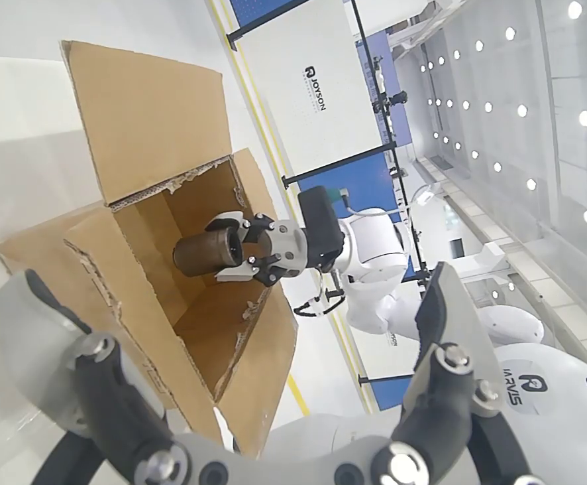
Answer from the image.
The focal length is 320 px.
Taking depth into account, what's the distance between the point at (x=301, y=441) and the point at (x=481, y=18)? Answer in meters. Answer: 7.905 meters
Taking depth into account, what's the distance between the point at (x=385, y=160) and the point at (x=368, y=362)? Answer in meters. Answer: 2.464 meters
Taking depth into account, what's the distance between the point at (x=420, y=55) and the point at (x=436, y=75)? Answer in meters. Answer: 0.583 meters
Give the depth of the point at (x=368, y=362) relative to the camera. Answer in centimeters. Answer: 397.7 centimeters
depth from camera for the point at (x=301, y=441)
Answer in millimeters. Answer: 571 millimeters
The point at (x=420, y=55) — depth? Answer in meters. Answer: 7.362 meters
